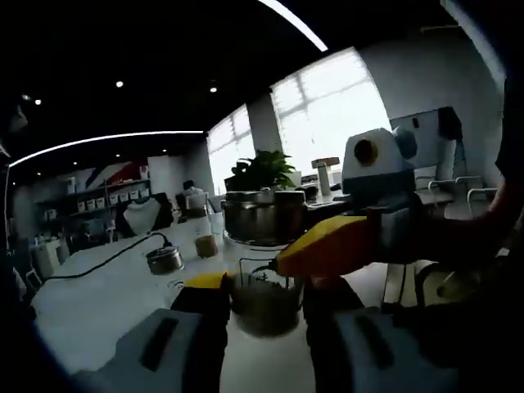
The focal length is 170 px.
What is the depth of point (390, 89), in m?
1.465
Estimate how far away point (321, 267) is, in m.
0.064
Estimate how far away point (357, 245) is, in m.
0.070
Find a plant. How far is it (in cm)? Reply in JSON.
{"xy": [259, 172], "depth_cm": 101.5}
